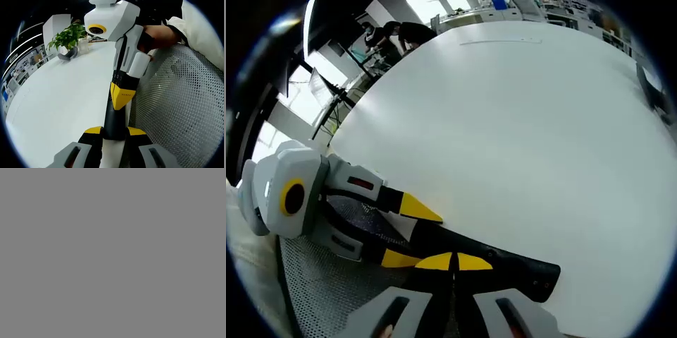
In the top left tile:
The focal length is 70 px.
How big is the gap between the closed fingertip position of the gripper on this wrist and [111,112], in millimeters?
13

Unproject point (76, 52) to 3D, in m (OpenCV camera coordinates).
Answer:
(-0.304, -0.296, 0.464)

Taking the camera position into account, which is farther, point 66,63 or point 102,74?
point 66,63

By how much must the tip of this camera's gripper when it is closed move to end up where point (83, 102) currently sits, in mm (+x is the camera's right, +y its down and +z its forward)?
(-76, -18, 45)

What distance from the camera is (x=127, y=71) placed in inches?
3.24

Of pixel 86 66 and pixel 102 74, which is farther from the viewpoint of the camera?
pixel 86 66

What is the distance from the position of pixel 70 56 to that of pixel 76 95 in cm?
47.5

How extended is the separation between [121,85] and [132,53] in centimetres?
4.1

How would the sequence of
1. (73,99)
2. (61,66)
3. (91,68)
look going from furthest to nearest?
1. (61,66)
2. (91,68)
3. (73,99)

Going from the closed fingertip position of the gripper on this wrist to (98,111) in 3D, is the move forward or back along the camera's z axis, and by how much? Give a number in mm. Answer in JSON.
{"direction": "forward", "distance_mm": 28}

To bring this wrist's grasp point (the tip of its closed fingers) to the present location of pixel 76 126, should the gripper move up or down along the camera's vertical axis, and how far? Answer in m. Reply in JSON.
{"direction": "down", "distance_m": 0.024}

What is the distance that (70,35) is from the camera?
1.213 ft

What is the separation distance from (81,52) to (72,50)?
0.292ft

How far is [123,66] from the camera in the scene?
0.090m

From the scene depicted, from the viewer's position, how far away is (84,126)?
0.126m

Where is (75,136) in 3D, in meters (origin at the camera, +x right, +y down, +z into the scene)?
(-0.079, 0.090, 0.107)

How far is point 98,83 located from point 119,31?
0.546ft

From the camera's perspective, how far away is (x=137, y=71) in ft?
0.263

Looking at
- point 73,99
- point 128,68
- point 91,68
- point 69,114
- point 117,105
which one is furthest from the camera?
point 91,68

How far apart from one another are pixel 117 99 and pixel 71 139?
0.121 metres

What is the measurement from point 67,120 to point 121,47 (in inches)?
7.20

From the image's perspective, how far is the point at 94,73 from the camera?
0.900 feet

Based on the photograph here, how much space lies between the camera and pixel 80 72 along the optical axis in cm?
28.3

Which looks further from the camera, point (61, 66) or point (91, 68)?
point (61, 66)

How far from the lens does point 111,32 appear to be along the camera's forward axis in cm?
9.1

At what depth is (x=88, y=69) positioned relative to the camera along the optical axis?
0.994ft

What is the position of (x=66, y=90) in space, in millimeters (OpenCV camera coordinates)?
(-162, 2, 204)
